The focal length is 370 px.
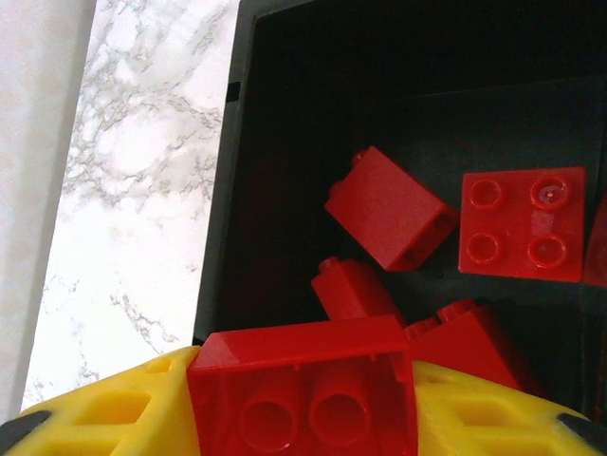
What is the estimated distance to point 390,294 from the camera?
168 millimetres

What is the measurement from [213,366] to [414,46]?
12.2 cm

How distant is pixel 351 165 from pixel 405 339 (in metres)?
0.120

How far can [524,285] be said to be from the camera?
0.454ft

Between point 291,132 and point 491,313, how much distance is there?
0.333 feet

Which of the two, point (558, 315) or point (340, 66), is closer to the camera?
point (558, 315)

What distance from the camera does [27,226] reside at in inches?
16.94

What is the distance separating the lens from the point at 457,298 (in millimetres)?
152

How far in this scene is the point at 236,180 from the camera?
0.418 ft

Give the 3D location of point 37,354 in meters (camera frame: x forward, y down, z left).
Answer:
(0.391, 0.131, 0.281)

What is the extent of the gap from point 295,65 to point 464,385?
0.121 metres

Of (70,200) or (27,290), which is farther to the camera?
(27,290)

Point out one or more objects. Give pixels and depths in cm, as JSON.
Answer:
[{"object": "red lego", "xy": [303, 366], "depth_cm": 8.1}]

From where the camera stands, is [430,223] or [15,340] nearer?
[430,223]

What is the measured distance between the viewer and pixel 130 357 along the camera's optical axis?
0.291 metres

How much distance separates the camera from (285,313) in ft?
0.506

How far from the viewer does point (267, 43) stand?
130 mm

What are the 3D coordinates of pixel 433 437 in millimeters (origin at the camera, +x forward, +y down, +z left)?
(66, 37, -23)
